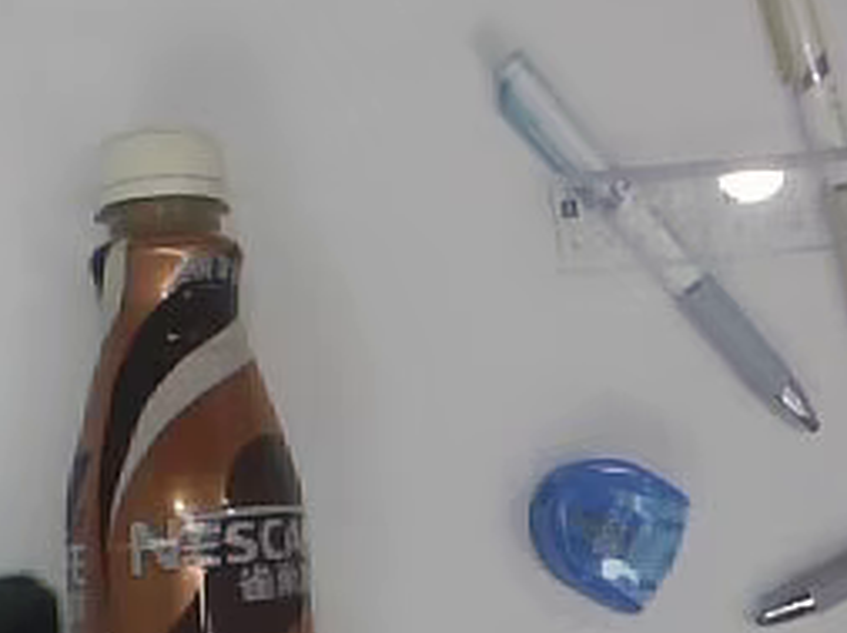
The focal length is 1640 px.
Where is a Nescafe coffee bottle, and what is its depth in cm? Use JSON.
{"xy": [195, 510], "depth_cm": 37.6}
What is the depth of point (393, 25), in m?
0.47
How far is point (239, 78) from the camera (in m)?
0.45
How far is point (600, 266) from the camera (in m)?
0.47
